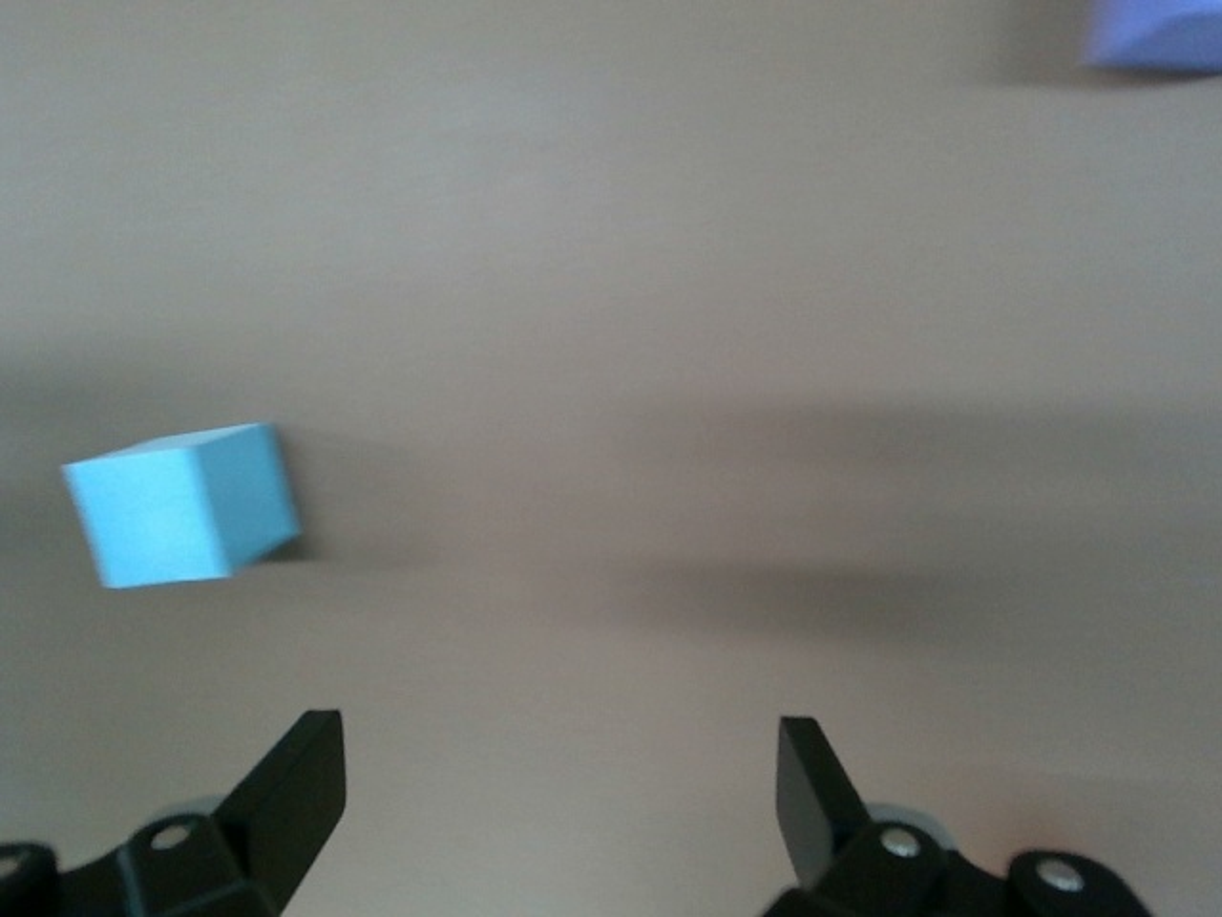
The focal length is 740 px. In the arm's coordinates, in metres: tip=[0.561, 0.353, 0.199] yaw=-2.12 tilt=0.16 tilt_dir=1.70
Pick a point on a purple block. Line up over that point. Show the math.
Purple block: pixel (1156, 35)
Going straight down, the gripper lands at: (640, 497)
Offset right in the image ≈ 0.187 m
Offset up in the image ≈ 0.183 m
Image right, in the arm's axes = (cos(yaw), sin(yaw)) = (cos(-2.12), sin(-2.12)) = (-0.522, -0.853)
Image up, in the arm's axes = (-sin(yaw), cos(yaw)) = (0.853, -0.522)
Move = offset right * image right + offset up * image up = 0.187 * (-0.522, -0.853) + 0.183 * (0.853, -0.522) = (0.058, -0.255) m
New position = tip + move = (0.561, 0.353) + (0.058, -0.255) = (0.619, 0.098) m
Length of the move = sqrt(0.058^2 + (-0.255)^2) = 0.262 m
Already lined up (within 0.02 m)? 0.262 >= 0.02, so no
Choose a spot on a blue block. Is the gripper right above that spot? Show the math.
Blue block: pixel (182, 505)
Going straight down, the gripper lands at: (640, 497)
Offset right in the image ≈ -0.200 m
Offset up in the image ≈ 0.008 m
Image right, in the arm's axes = (cos(yaw), sin(yaw)) = (cos(-2.12), sin(-2.12)) = (-0.522, -0.853)
Image up, in the arm's axes = (-sin(yaw), cos(yaw)) = (0.853, -0.522)
Move = offset right * image right + offset up * image up = -0.200 * (-0.522, -0.853) + 0.008 * (0.853, -0.522) = (0.111, 0.166) m
New position = tip + move = (0.561, 0.353) + (0.111, 0.166) = (0.672, 0.519) m
Length of the move = sqrt(0.111^2 + 0.166^2) = 0.200 m
Lined up (within 0.02 m)? 0.200 >= 0.02, so no
